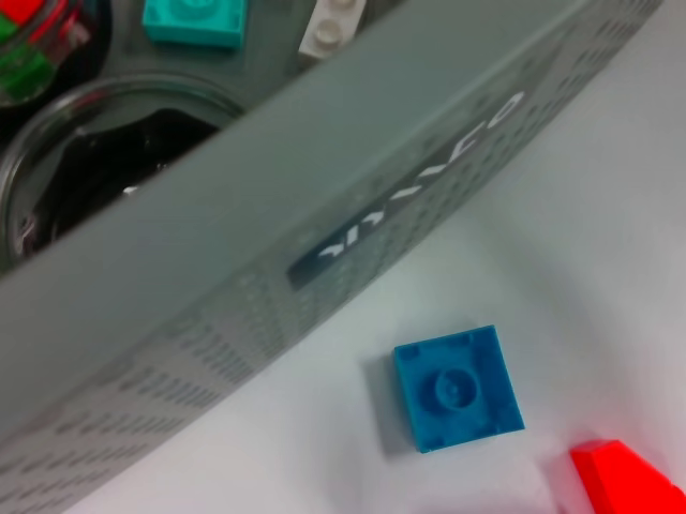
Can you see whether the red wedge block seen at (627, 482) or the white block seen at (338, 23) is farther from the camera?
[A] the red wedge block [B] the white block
B
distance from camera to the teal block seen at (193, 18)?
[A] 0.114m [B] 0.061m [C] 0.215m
C
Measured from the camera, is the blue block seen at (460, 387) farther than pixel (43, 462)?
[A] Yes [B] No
A
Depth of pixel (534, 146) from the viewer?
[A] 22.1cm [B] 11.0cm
A
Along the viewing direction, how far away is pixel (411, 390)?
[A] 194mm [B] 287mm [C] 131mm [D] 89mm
A
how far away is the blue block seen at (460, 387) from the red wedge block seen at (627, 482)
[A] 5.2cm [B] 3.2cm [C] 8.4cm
A
